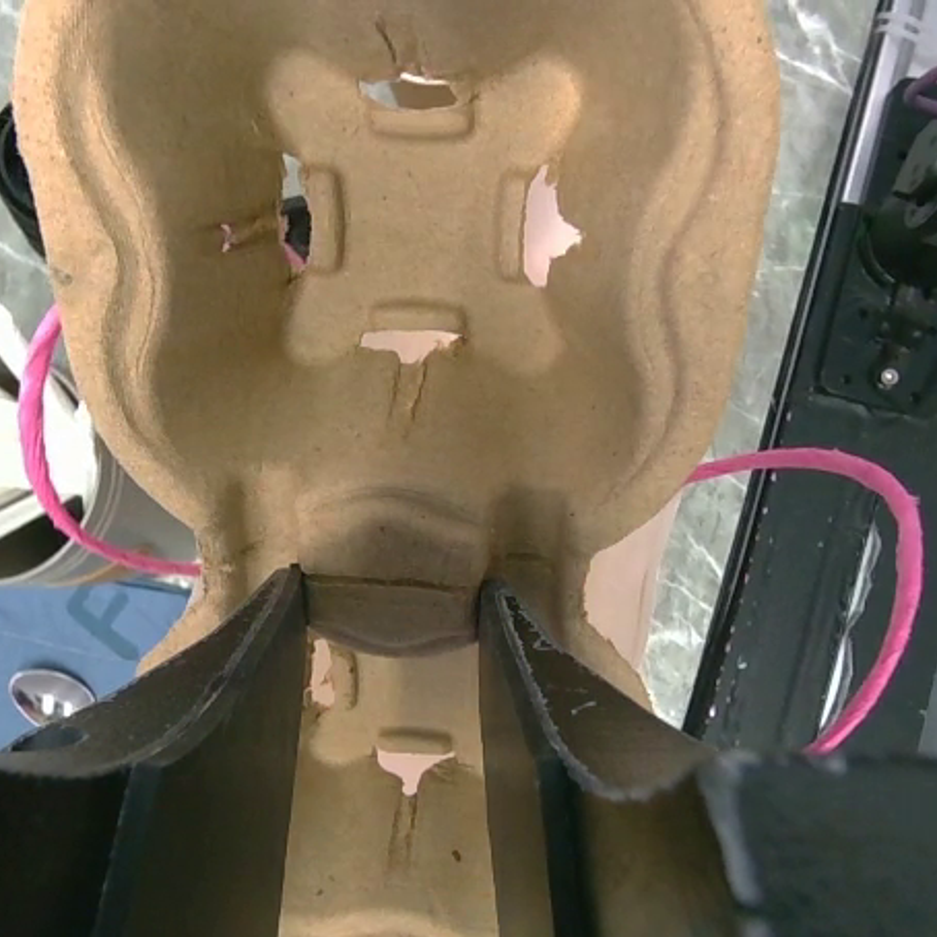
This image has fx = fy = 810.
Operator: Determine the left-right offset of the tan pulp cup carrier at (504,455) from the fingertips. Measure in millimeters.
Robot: Right: 19 millimeters
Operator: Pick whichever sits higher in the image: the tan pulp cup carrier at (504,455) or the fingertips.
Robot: The tan pulp cup carrier at (504,455)
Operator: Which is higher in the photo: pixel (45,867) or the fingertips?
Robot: The fingertips
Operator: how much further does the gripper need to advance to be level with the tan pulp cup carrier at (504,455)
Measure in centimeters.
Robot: 1.9 centimeters
